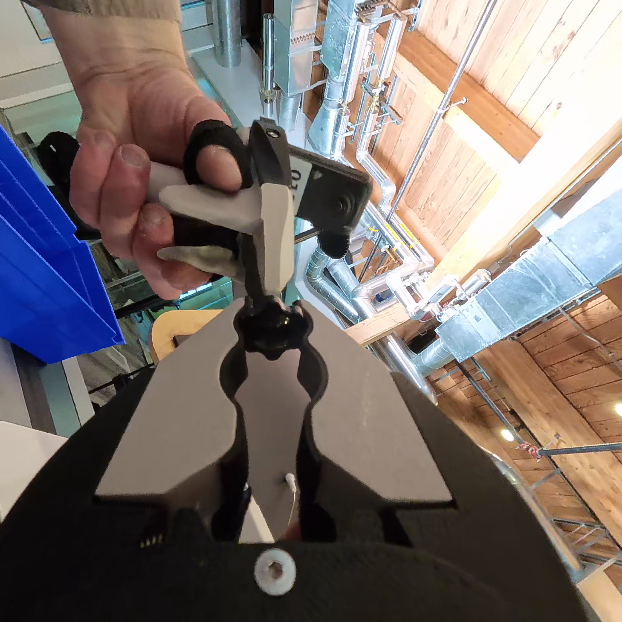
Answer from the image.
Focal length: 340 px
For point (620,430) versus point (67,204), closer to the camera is point (67,204).
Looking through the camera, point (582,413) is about 9.9 feet away.
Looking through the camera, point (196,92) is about 0.6 feet away.
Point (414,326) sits 12.0 feet from the camera.
